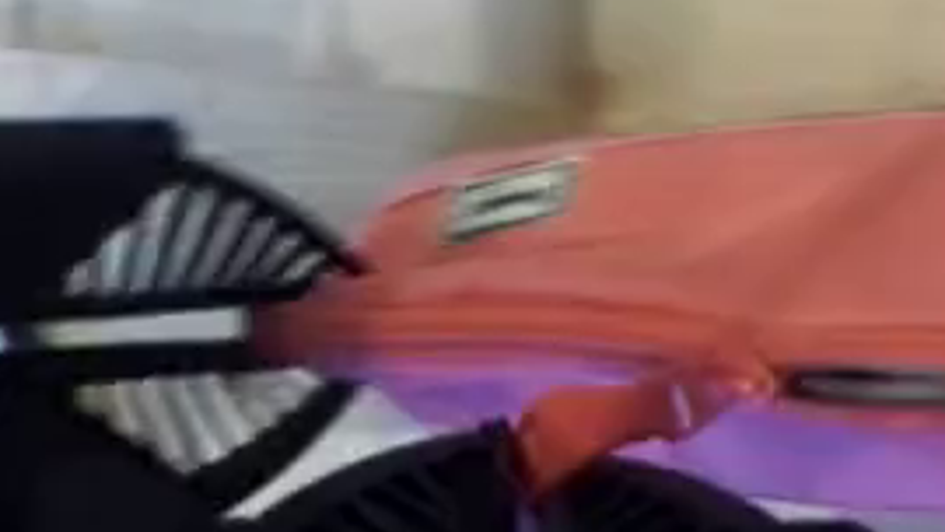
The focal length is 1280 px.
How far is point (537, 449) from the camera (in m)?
0.17
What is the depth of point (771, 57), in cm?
30.6
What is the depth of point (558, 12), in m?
0.33
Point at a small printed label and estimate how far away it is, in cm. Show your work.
Position in the image: (512, 197)
Edges: (448, 215), (577, 181)
Span in the image = √((577 − 448)² + (215 − 181)²) = 133 px
Actual span ≈ 3.2 cm
Depth = focal length × actual span ÷ span in the image = 1280 × 3.2 ÷ 133 = 30.8 cm
